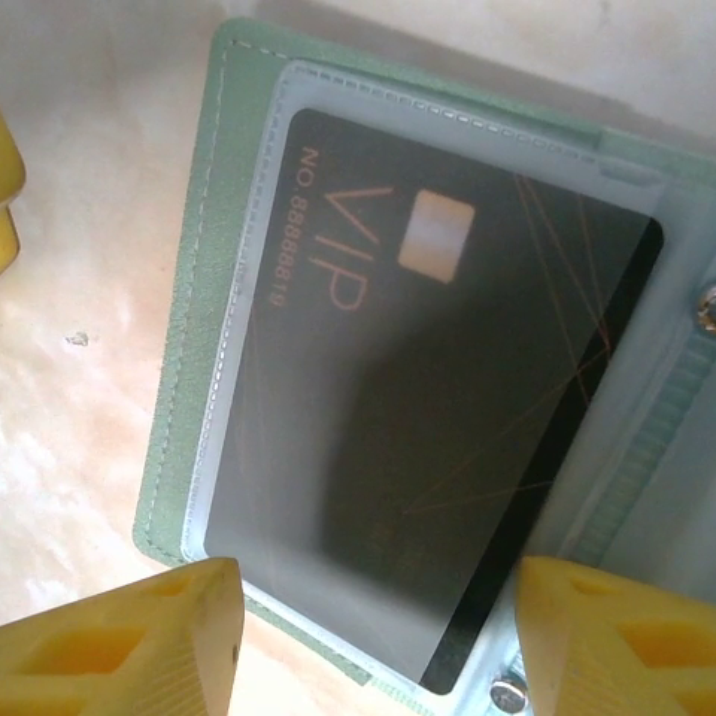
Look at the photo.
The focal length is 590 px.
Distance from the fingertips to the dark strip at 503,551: 21 mm.
